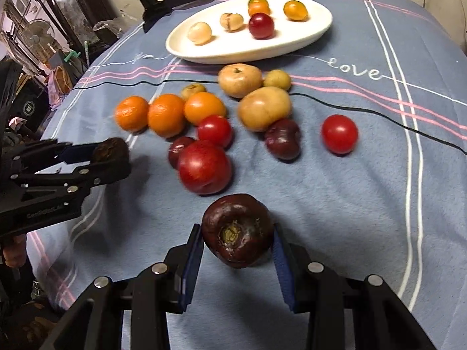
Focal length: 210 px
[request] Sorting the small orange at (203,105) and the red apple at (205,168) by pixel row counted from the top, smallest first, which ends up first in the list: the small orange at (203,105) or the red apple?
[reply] the small orange
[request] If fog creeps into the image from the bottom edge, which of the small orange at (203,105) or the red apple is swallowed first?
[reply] the red apple
